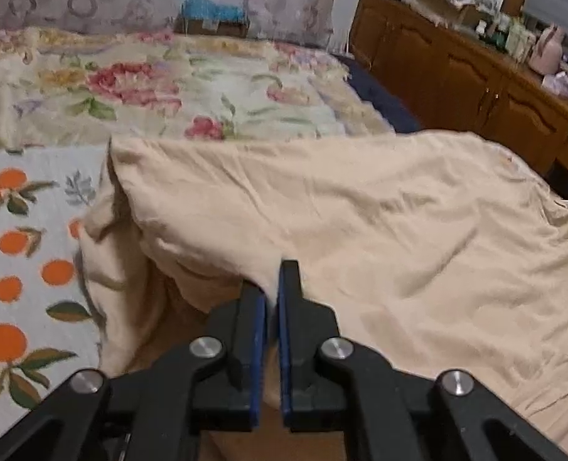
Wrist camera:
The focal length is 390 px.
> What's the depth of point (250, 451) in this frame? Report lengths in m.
~0.154 metres
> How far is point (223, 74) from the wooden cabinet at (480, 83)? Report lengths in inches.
~42.7 inches
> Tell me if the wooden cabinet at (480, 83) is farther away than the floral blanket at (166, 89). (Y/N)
Y
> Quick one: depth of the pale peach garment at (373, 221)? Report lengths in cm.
~29.3 centimetres
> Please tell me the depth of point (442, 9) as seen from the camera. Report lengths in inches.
~60.2 inches
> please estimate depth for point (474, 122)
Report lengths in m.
~1.472 metres
